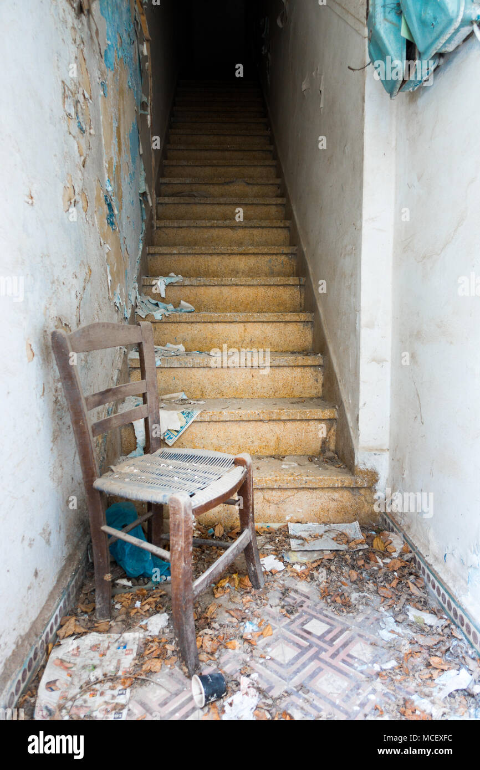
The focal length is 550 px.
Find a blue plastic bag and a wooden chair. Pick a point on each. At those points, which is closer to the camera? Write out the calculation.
Blue plastic bag: pixel (130, 551), depth ≈ 147.6 cm
Wooden chair: pixel (153, 482), depth ≈ 125.7 cm
Compare the depths: 125.7 < 147.6
Answer: wooden chair
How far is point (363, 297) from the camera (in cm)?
163.3
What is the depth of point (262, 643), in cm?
125.2
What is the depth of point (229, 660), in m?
1.204
